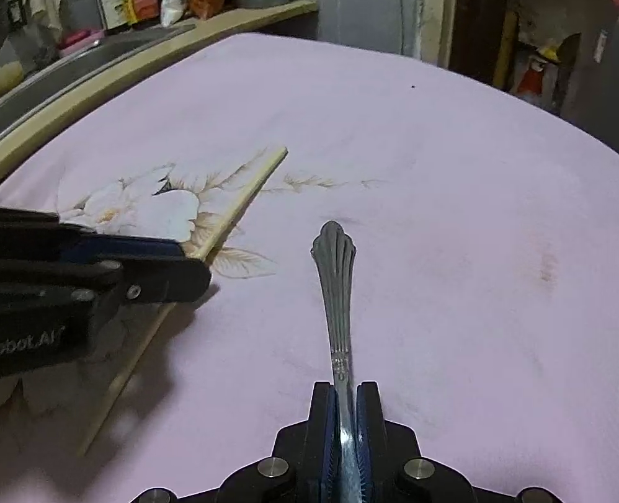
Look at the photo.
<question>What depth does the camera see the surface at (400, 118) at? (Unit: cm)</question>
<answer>25.1 centimeters</answer>
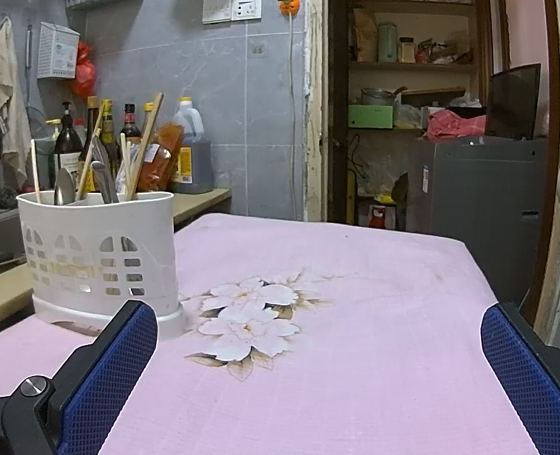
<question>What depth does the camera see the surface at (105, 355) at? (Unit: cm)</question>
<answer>8.7 centimeters</answer>
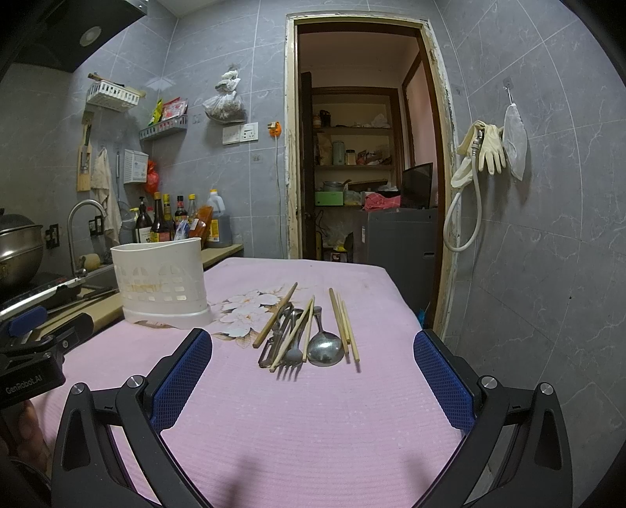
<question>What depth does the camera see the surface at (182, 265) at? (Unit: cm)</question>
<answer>31.0 centimeters</answer>
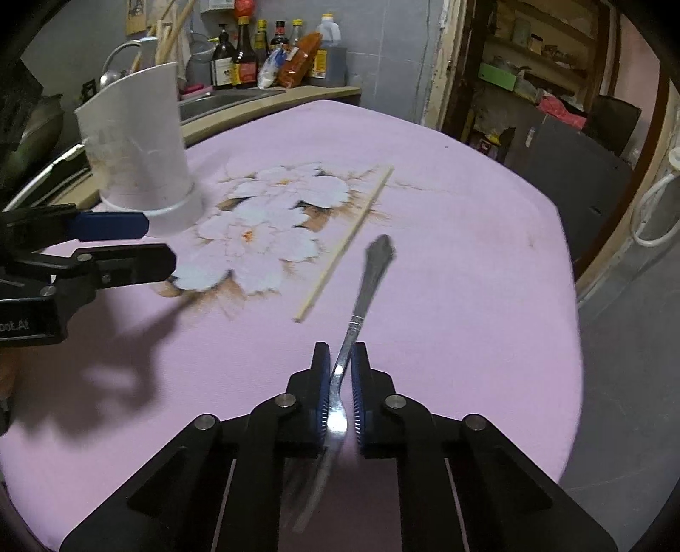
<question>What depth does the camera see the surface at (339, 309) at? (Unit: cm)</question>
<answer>14.2 centimeters</answer>
